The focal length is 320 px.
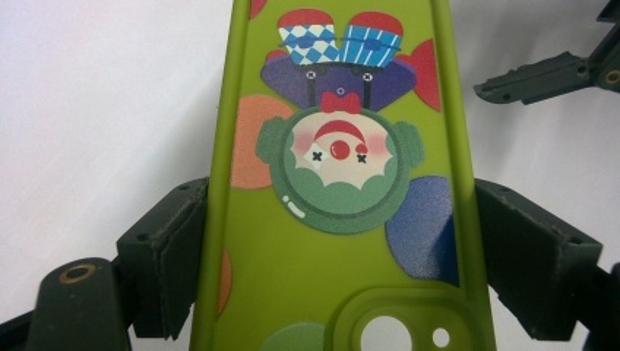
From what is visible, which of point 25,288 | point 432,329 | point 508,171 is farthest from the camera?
point 508,171

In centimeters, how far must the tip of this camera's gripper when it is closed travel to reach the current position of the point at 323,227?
3.6

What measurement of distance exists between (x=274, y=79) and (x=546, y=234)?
2.95 inches

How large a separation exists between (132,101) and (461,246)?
19.3 cm

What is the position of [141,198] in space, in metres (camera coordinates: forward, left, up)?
(0.171, 0.091, -0.012)

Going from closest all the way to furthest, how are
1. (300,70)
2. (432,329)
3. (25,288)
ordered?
(432,329) < (300,70) < (25,288)

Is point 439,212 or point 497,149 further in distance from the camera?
point 497,149

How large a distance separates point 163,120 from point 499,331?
0.702ft

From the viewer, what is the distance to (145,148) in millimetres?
180

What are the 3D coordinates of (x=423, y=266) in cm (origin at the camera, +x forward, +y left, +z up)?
(7.7, -2.7, -2.2)

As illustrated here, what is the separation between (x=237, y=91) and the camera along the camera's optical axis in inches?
3.53

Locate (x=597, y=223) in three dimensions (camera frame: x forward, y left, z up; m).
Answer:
(0.178, -0.162, -0.027)

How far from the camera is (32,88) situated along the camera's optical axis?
19.1cm

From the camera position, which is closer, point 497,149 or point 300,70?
point 300,70

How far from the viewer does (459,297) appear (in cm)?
7.4

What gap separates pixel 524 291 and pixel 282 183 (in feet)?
0.191

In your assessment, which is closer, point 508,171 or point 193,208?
point 193,208

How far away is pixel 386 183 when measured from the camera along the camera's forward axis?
8.3 cm

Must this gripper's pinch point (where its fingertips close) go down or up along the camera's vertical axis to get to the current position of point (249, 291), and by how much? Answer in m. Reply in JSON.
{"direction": "down", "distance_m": 0.020}

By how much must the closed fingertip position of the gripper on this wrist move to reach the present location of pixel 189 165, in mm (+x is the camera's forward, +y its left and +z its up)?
(64, 77, 13)

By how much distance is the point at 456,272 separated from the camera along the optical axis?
0.076 meters

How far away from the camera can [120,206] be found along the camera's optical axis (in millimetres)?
169

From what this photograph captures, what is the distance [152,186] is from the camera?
0.173 meters

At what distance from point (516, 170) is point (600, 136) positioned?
0.207ft

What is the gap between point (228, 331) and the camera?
0.233 feet

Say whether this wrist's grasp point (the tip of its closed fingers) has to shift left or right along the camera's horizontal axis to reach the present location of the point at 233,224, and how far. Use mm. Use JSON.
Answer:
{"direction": "left", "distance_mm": 29}

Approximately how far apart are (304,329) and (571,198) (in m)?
0.189
